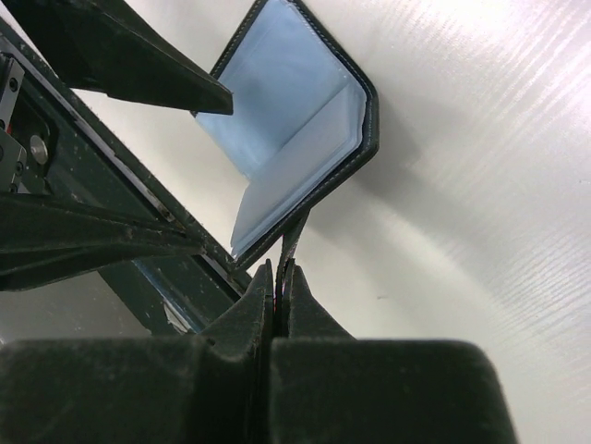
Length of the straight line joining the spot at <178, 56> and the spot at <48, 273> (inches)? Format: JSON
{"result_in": 4.0}
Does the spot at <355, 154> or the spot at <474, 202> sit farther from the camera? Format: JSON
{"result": "spot at <474, 202>"}
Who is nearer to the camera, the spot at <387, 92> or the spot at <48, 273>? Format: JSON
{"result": "spot at <48, 273>"}
